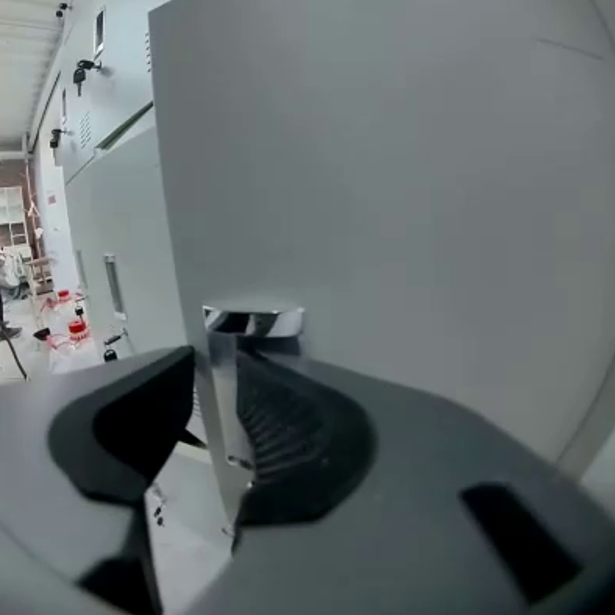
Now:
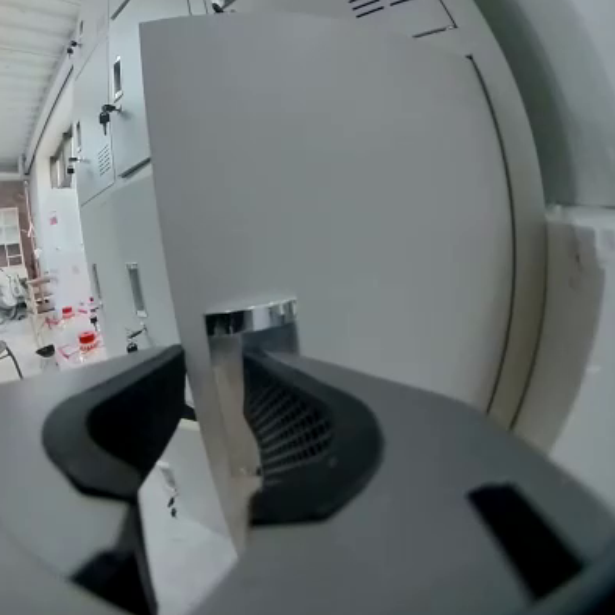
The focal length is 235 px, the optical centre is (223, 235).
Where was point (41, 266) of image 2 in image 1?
[43, 246]
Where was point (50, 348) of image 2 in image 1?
[47, 332]
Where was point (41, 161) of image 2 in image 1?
[44, 139]
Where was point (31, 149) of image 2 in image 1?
[35, 126]
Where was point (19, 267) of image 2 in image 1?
[23, 246]
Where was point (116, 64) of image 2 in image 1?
[99, 16]
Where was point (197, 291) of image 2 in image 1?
moved
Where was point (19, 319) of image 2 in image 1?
[22, 298]
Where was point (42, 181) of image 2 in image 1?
[45, 160]
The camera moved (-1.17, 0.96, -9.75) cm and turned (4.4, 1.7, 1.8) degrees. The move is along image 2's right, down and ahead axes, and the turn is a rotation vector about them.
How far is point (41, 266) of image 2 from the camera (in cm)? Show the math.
Match in image 1: (43, 246)
Lens distortion: too large to triangulate
Depth by eye ≈ 228.5 cm
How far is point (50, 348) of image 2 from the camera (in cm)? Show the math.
Match in image 1: (47, 332)
Lens distortion: too large to triangulate
Depth by eye ≈ 130.3 cm
